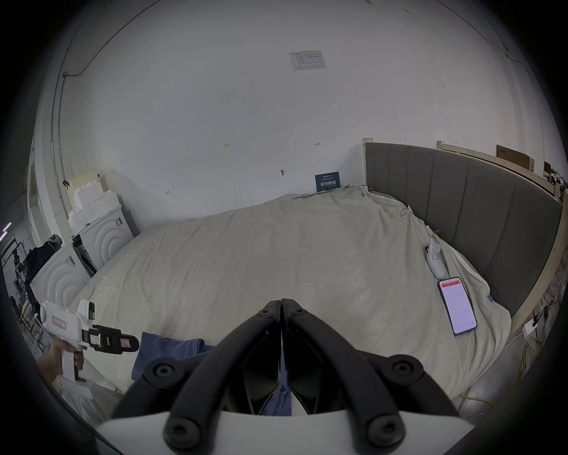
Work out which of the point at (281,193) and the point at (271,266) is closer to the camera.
point at (271,266)
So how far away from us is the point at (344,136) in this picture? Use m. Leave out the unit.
1.009
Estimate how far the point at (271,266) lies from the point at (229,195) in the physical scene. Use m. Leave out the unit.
0.844
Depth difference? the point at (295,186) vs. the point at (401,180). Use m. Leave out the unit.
0.561
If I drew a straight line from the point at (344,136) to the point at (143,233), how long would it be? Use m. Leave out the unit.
1.808
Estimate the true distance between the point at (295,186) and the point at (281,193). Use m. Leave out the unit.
0.119
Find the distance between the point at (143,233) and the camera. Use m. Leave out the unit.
1.158
